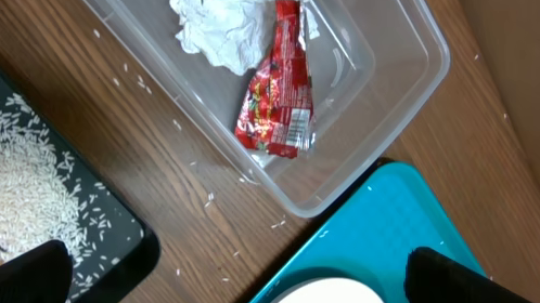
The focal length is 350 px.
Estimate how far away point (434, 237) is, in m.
0.43
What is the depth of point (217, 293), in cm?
33.7
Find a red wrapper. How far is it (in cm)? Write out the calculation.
Location: (275, 117)
Endpoints: (268, 153), (302, 24)
Apparent size = √((302 − 268)² + (153 − 24)²) = 133 px
True size ≈ 11.3 cm
Depth = focal length × true size ÷ apparent size = 350 × 11.3 ÷ 133 = 29.7 cm
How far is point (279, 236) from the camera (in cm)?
35.6
